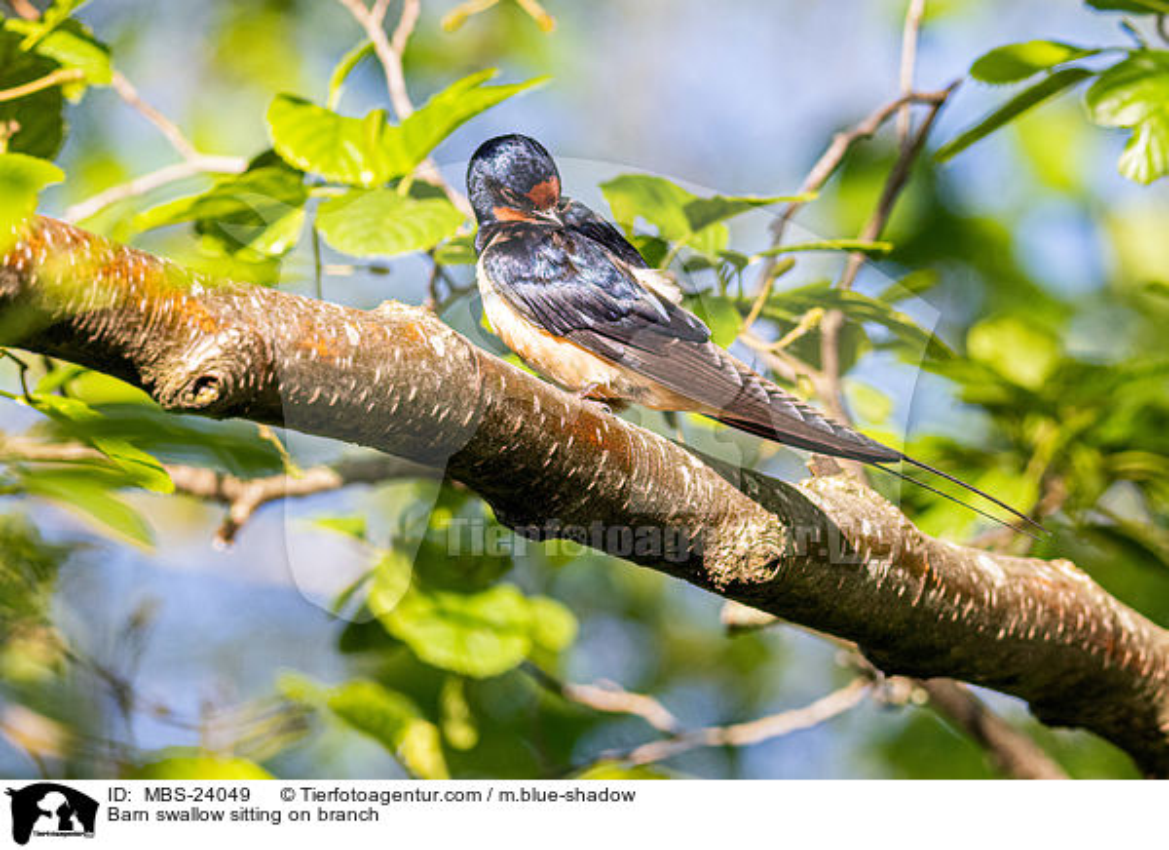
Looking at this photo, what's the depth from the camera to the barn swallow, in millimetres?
The barn swallow sits about 406 millimetres away.
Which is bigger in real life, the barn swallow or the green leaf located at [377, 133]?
The barn swallow is the bigger object.
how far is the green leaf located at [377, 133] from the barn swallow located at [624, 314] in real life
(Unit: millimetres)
It's about 76 millimetres.
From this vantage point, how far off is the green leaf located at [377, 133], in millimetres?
The depth is 387 millimetres.
